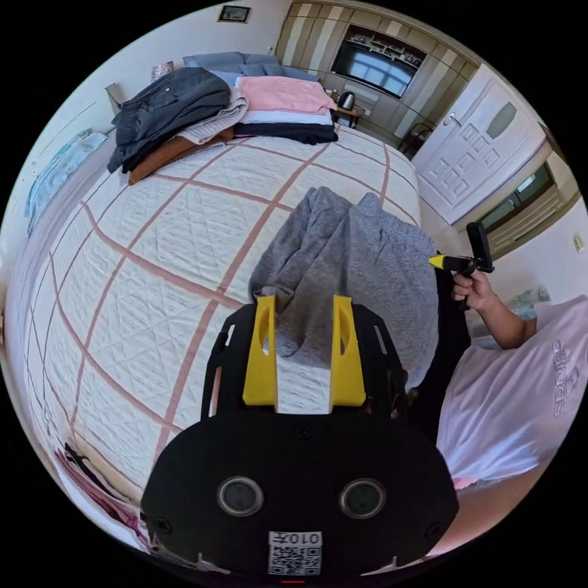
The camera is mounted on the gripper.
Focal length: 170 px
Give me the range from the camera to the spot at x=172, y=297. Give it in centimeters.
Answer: That's 23.6 centimeters.
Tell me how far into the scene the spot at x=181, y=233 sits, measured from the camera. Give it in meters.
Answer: 0.271 meters.
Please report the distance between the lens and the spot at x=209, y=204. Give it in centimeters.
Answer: Roughly 29.9 centimeters.
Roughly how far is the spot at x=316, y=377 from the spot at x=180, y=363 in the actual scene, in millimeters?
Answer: About 206 millimeters, straight-line.
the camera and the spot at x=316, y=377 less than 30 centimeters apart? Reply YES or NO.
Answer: YES
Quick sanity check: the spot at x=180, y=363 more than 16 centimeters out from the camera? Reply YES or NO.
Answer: YES
